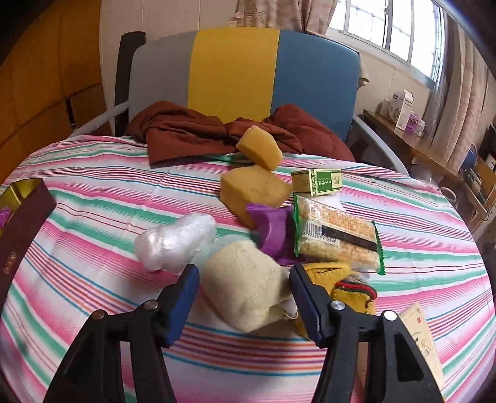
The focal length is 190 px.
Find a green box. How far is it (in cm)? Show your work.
Pixel: (316, 181)
Endpoints: (315, 168), (318, 195)
Size in the image = sqrt((318 - 315)^2 + (195 - 168)^2) = 27 px
Actual size: about 3.2 cm
Distance from the camera = focal length * actual size / size in the image = 190 * 3.2 / 27 = 22.5 cm
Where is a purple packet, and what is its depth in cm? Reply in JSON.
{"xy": [273, 231], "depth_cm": 16.3}
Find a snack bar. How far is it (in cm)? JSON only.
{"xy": [338, 237], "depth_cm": 15.1}
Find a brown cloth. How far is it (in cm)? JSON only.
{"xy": [192, 130], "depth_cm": 28.6}
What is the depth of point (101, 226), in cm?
18.2
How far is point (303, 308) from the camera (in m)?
0.086
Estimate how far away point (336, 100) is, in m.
0.644
